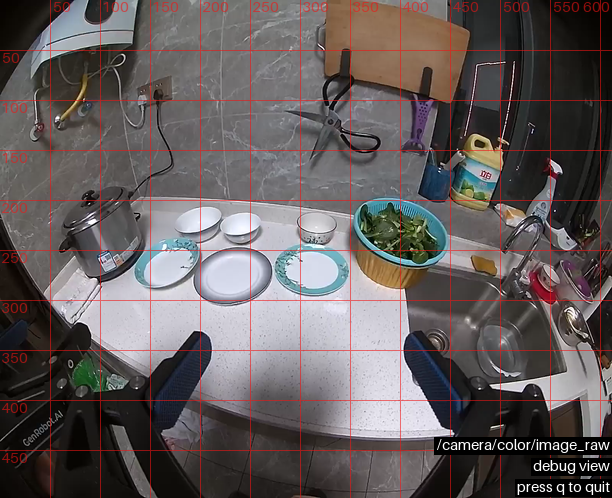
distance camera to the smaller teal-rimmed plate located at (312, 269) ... 604 millimeters
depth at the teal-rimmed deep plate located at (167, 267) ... 580 millimeters
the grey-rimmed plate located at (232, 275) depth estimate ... 574 millimeters
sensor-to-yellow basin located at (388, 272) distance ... 533 millimeters
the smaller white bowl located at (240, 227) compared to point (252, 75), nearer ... point (252, 75)
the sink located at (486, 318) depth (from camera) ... 680 millimeters
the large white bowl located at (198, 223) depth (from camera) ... 733 millimeters
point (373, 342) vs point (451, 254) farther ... point (451, 254)
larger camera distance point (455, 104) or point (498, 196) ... point (498, 196)
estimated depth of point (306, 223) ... 712 millimeters
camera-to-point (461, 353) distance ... 656 millimeters
